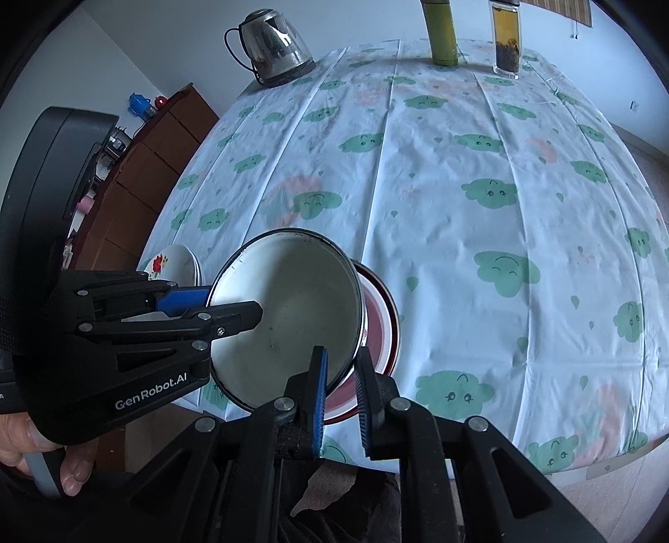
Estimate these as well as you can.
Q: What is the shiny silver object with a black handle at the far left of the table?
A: It is a metal kettle.
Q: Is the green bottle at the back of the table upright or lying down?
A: Standing upright
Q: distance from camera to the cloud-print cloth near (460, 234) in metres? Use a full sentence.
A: The range from the camera to the cloud-print cloth near (460, 234) is 0.23 metres.
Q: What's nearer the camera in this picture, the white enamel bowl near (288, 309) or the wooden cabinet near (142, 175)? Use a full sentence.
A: Of the wooden cabinet near (142, 175) and the white enamel bowl near (288, 309), the one nearer the lens is the white enamel bowl.
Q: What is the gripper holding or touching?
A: The gripper has hold of a round white bowl with a dark rim.
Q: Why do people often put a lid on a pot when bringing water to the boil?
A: A lid keeps the heat in, so the water boils sooner.
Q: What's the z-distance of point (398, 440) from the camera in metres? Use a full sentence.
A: Relative to the camera, point (398, 440) sits at a depth of 0.07 metres.
